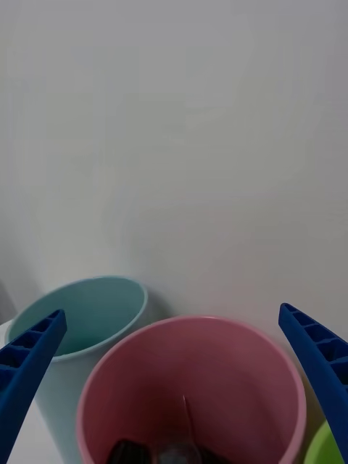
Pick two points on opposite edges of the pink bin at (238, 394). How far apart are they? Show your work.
Actual size ≈ 16.6 cm
Edge pixels: (83, 390), (303, 390)
Size in pixels = 303 - 83 = 220 px
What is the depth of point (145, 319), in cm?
32.6
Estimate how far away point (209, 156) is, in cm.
25.6
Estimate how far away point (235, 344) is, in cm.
27.3
